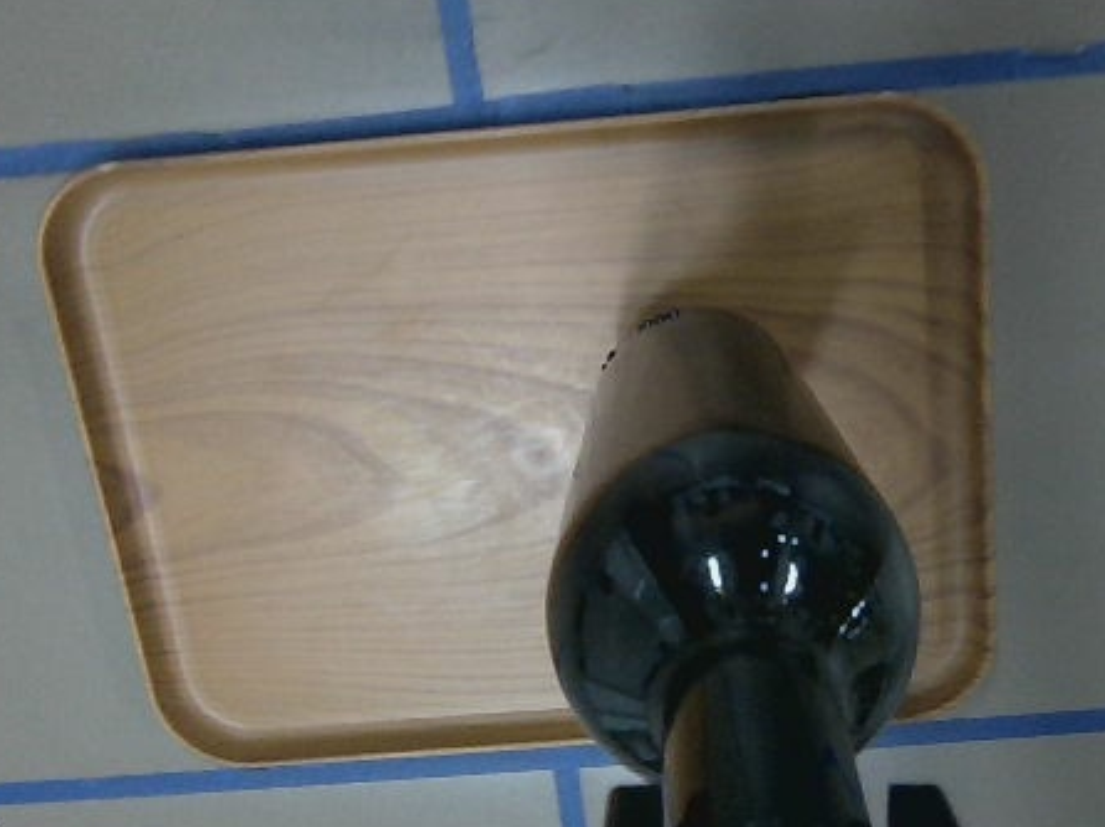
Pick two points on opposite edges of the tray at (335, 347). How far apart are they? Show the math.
Actual size ≈ 22.4 cm
Edges: (504, 132), (552, 742)
Size in the image = √((552 - 504)² + (742 - 132)²) = 612 px
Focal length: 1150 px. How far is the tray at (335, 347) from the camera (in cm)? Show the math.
Distance from the camera = focal length · actual size / size in the image = 1150 · 22.4 / 612 = 42.1 cm
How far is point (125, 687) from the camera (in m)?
0.43
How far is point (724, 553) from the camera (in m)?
0.20
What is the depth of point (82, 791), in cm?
44.6
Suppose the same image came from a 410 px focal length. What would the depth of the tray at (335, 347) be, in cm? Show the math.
Distance from the camera = focal length · actual size / size in the image = 410 · 22.4 / 612 = 15.0 cm
